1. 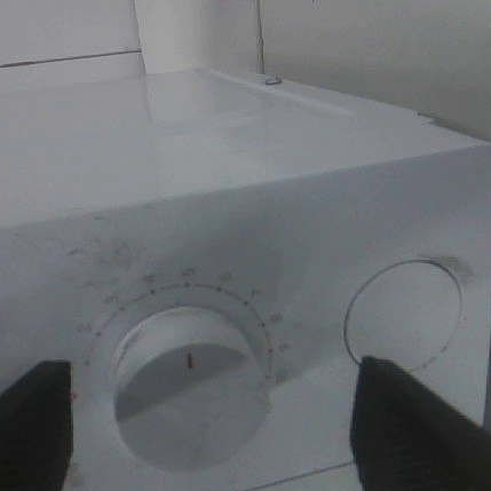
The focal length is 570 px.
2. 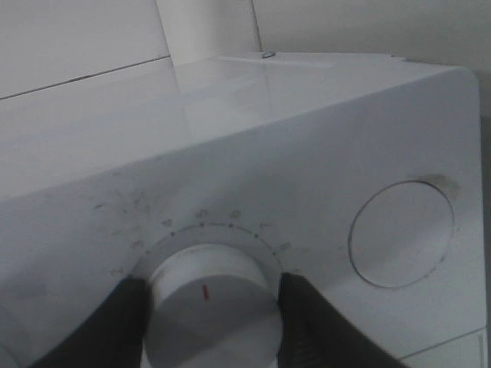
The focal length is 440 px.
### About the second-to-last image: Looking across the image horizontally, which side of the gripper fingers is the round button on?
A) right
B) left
A

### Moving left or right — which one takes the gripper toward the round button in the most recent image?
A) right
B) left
A

